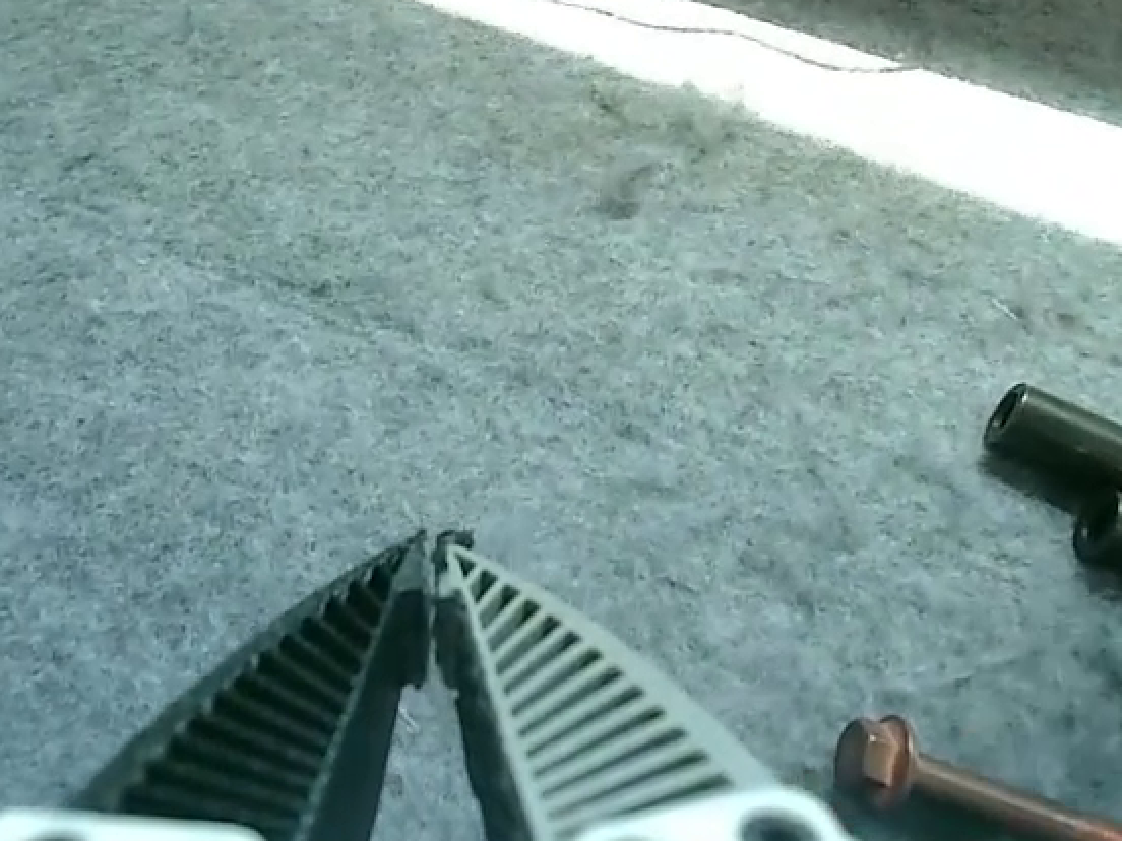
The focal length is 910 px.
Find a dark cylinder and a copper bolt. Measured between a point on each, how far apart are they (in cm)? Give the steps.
Dark cylinder: at (1037, 427), depth ≈ 22.9 cm
Copper bolt: at (883, 766), depth ≈ 18.4 cm
Gap in the image plane ≈ 8.9 cm
Depth gap = 22.9 − 18.4 = 4.5 cm
Straight-line distance = √(gap in the image plane² + depth gap²) = √(8.9² + 4.5²) = 10.0 cm
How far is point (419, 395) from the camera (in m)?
0.241
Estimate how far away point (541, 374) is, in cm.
24.7
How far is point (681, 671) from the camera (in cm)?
20.6
